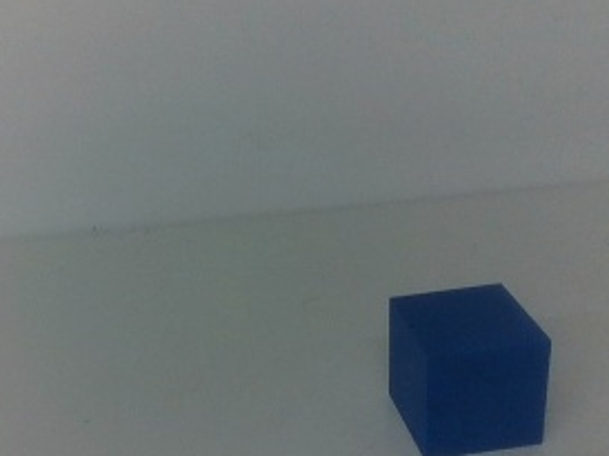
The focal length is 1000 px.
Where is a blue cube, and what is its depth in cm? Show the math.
Position in the image: (470, 345)
Opposite edges: (460, 291), (480, 449)
Span in pixels = sqrt((480 - 460)**2 + (449 - 291)**2) = 159 px
Actual span ~ 6.5 cm
Distance = focal length * actual span / span in pixels = 1000 * 6.5 / 159 = 40.9 cm
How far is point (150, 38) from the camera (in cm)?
58.3
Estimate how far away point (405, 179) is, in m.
0.637
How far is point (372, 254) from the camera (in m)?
0.577
